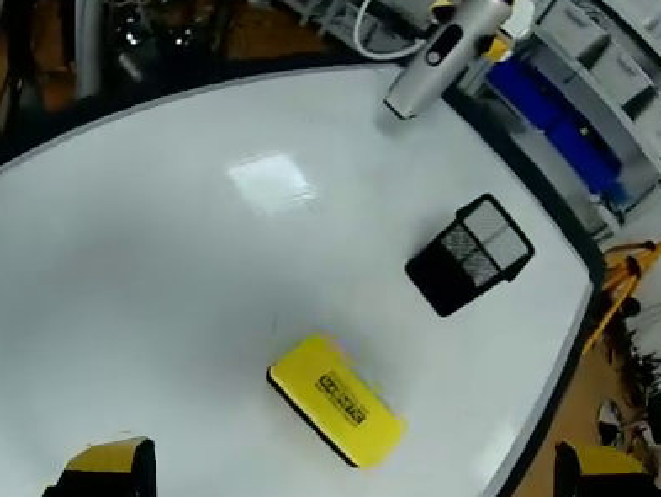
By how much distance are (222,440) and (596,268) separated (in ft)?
2.336

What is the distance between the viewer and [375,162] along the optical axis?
45.2 cm

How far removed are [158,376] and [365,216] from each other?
0.874ft

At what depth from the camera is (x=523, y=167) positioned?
2.091 feet

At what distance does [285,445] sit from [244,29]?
2.583 meters

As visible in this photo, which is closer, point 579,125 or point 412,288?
point 412,288

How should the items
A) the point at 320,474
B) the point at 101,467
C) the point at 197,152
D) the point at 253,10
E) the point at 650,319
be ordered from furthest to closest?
1. the point at 253,10
2. the point at 650,319
3. the point at 197,152
4. the point at 320,474
5. the point at 101,467

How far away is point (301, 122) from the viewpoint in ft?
1.457

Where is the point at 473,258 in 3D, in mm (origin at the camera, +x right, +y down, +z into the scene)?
(128, 7, 301)

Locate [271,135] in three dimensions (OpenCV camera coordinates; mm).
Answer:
(-72, -137, 411)

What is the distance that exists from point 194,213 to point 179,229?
23mm

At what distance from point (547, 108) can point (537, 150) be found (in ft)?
1.939

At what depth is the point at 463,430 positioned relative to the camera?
0.291 metres

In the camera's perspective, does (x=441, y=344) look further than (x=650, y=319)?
No

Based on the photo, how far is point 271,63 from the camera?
50.5 centimetres

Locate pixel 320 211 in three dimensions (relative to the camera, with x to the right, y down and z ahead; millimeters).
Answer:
(-11, -39, 373)

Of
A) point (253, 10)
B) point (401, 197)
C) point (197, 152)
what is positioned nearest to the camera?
point (197, 152)

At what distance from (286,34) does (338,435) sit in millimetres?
2641

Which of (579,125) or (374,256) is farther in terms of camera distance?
(579,125)

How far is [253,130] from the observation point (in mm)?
405

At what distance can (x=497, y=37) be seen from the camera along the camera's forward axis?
0.303m

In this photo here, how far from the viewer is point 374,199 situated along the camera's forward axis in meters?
0.412

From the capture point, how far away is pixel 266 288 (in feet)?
1.000
